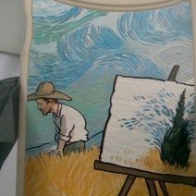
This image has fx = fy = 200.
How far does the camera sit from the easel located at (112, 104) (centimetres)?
around 8.1 centimeters
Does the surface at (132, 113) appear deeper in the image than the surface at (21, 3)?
no
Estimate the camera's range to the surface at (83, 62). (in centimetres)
around 8.1 centimeters
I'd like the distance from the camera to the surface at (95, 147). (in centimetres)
around 8.1 centimeters
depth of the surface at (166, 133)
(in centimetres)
around 8.3 centimeters
